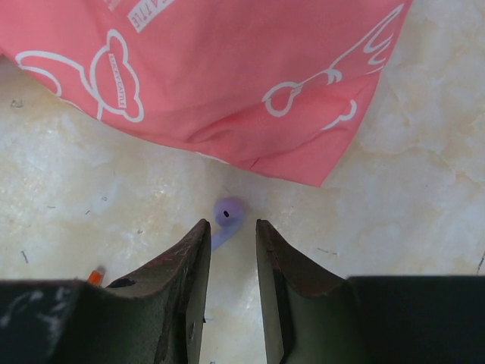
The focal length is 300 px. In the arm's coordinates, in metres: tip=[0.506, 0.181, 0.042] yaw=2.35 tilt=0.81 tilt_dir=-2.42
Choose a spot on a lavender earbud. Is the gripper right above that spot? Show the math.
Lavender earbud: pixel (228, 208)
Where the gripper would land: (234, 221)
Offset right in the picture ≈ -0.003 m
Offset up in the picture ≈ 0.006 m
Picture right, in the arm's axes = (cos(yaw), sin(yaw)) = (cos(2.35), sin(2.35)) = (-0.703, 0.711)
Picture up, in the arm's axes = (-sin(yaw), cos(yaw)) = (-0.711, -0.703)
Move = offset right · picture right + offset up · picture up = -0.003 · (-0.703, 0.711) + 0.006 · (-0.711, -0.703) = (-0.002, -0.006) m
Target = tip + move = (0.506, 0.181) + (-0.002, -0.006) = (0.504, 0.175) m
Distance to move = √((-0.002)² + (-0.006)²) = 0.006 m
Lined up (within 0.02 m)? 0.006 < 0.02, so yes
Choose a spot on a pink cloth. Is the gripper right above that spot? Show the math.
Pink cloth: pixel (258, 85)
Where the gripper would land: (234, 221)
Offset right in the picture ≈ 0.005 m
Offset up in the picture ≈ 0.055 m
Picture right, in the arm's axes = (cos(yaw), sin(yaw)) = (cos(2.35), sin(2.35)) = (-0.703, 0.711)
Picture up, in the arm's axes = (-sin(yaw), cos(yaw)) = (-0.711, -0.703)
Move = offset right · picture right + offset up · picture up = 0.005 · (-0.703, 0.711) + 0.055 · (-0.711, -0.703) = (-0.043, -0.035) m
Target = tip + move = (0.506, 0.181) + (-0.043, -0.035) = (0.463, 0.146) m
Distance to move = √((-0.043)² + (-0.035)²) = 0.055 m
Lined up (within 0.02 m)? 0.055 ≥ 0.02, so no
